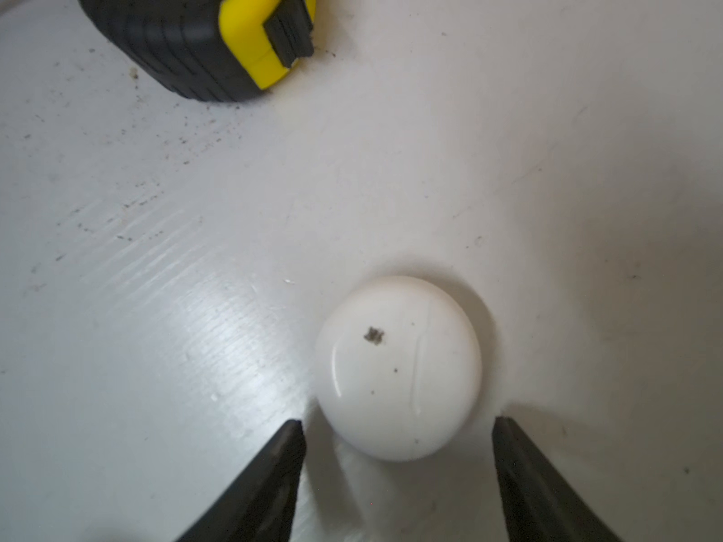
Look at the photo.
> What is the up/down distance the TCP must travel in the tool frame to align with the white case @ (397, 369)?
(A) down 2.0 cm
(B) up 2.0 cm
B
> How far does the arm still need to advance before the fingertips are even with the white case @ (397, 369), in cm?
0.6 cm
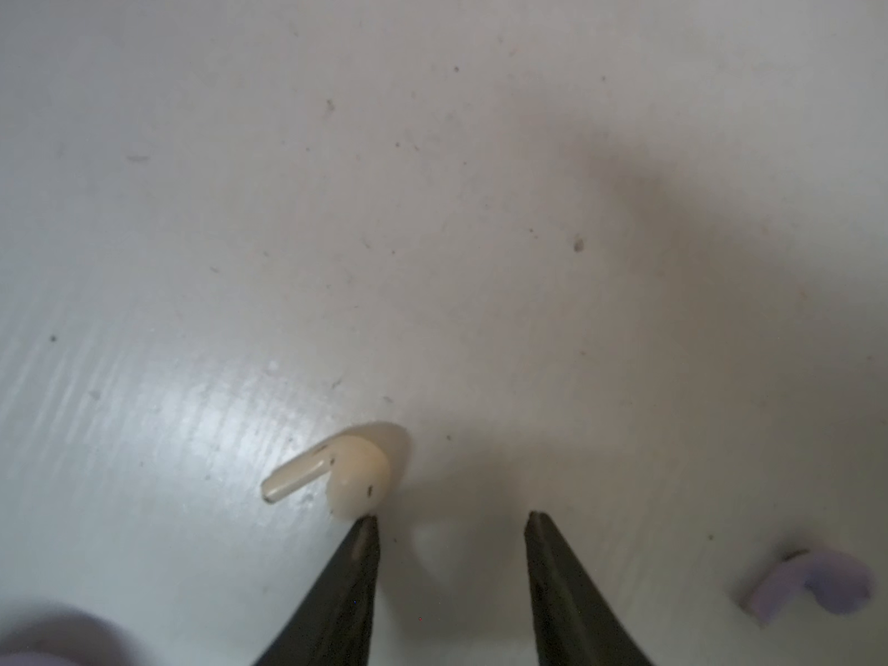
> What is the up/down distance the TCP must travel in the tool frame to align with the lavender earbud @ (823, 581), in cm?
down 1.9 cm
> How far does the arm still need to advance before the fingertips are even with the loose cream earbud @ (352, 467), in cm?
0.8 cm
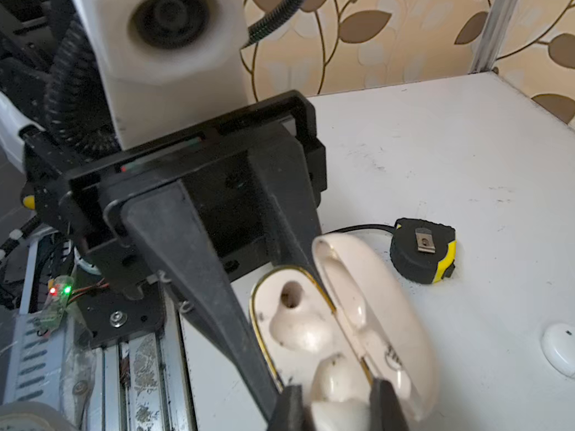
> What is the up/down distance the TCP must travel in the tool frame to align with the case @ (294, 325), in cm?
up 0.4 cm
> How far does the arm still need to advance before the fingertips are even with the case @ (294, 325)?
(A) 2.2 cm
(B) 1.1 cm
A
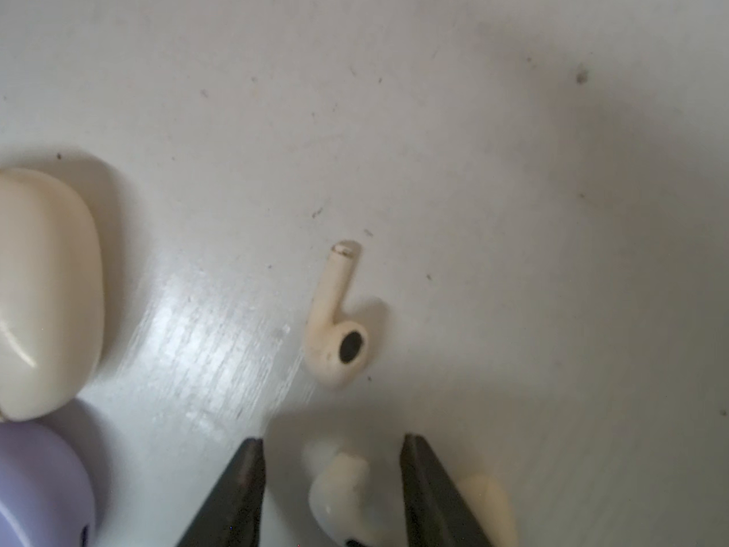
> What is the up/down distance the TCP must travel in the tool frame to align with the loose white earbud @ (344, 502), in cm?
down 1.2 cm
